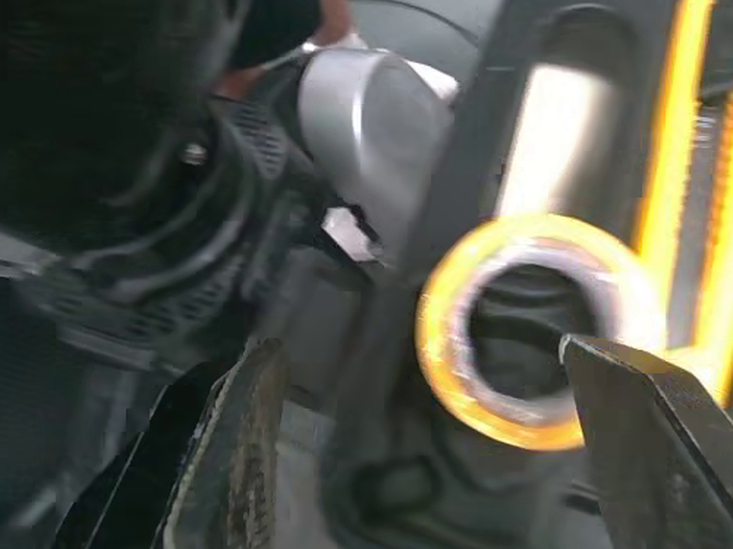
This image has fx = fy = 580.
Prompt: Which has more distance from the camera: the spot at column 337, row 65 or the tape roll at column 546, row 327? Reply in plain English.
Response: For the tape roll at column 546, row 327 versus the spot at column 337, row 65, the deeper object is the spot at column 337, row 65.

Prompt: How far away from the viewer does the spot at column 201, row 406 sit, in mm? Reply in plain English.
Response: In this image, the depth of the spot at column 201, row 406 is roughly 72mm.

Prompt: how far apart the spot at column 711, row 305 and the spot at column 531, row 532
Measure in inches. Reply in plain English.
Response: A straight line from the spot at column 711, row 305 to the spot at column 531, row 532 would be 2.6in long.

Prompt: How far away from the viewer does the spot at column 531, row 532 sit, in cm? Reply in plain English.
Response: From the viewpoint of this photo, the spot at column 531, row 532 is 11.5cm away.

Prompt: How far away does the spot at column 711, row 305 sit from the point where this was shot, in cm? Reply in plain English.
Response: From the viewpoint of this photo, the spot at column 711, row 305 is 13.1cm away.

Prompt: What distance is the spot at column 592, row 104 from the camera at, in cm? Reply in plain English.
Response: Relative to the camera, the spot at column 592, row 104 sits at a depth of 16.9cm.

